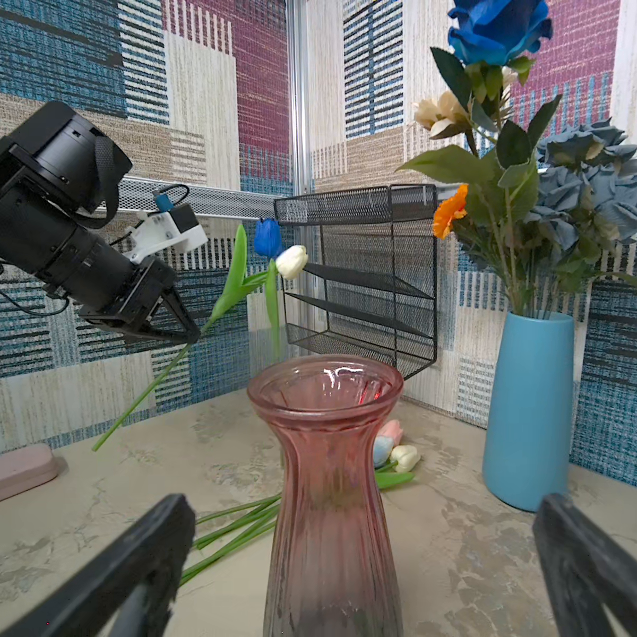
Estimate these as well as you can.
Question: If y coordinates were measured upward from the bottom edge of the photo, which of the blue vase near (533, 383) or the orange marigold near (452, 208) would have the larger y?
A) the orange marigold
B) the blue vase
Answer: A

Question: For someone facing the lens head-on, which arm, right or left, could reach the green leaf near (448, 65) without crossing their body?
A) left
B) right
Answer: A

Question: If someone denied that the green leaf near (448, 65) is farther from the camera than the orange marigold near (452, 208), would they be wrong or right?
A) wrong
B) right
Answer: B

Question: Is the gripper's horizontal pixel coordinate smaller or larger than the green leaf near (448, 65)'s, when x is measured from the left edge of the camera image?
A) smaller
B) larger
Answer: A

